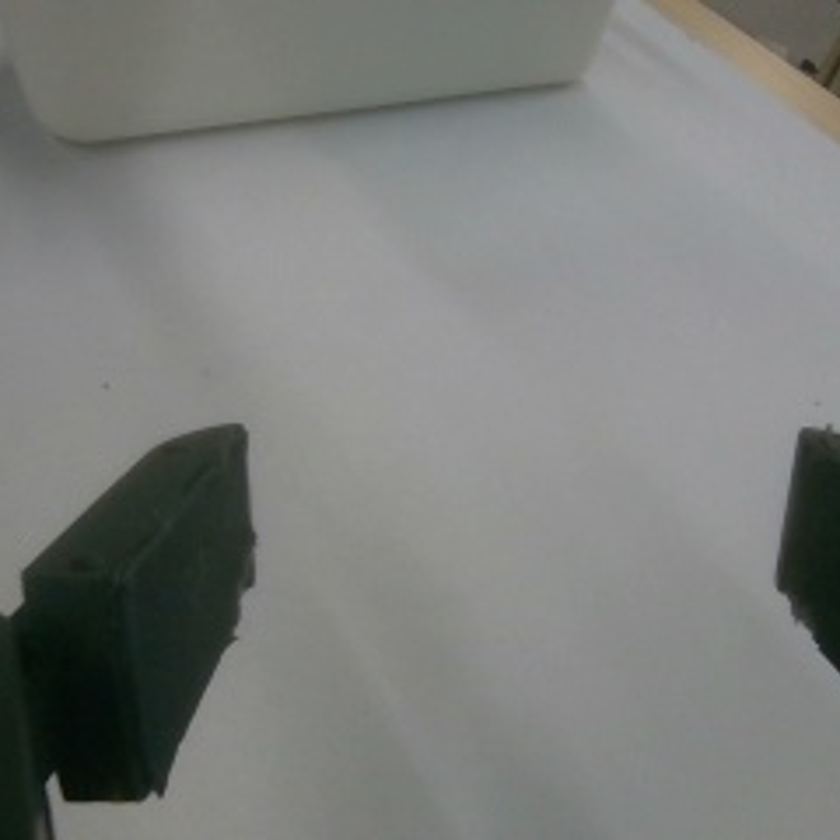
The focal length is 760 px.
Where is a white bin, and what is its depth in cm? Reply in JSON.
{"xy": [134, 68], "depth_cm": 27.5}
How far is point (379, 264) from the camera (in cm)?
28.1
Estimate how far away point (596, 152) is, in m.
0.356
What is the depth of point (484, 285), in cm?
28.4
